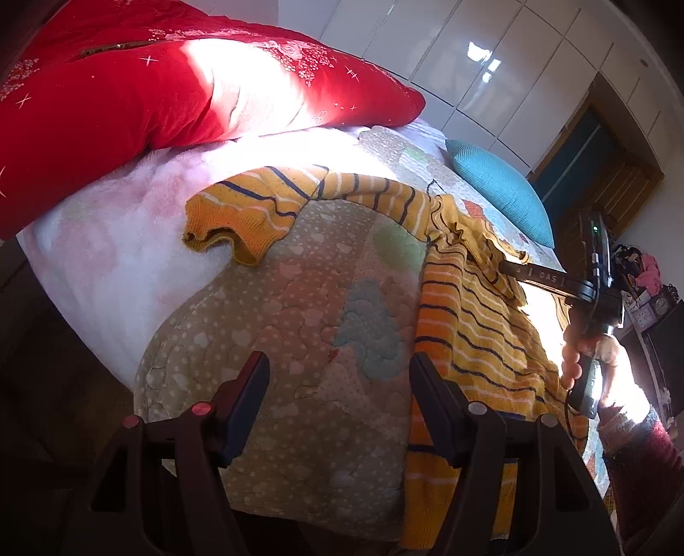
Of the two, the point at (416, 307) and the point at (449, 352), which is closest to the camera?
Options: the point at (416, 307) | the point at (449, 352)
the point at (449, 352)

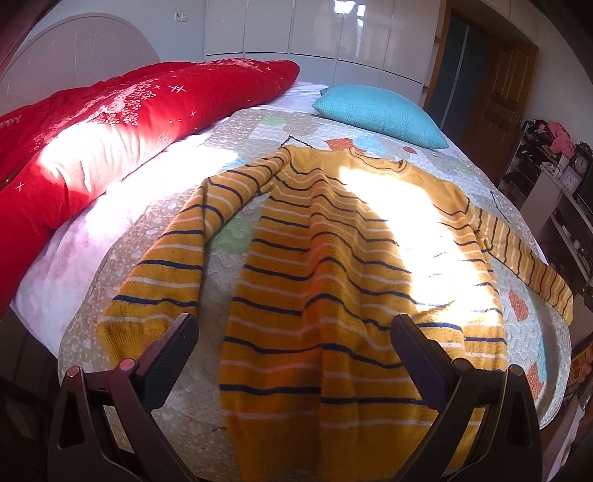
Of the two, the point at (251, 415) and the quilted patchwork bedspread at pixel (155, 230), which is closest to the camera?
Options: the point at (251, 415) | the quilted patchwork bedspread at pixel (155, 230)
the point at (251, 415)

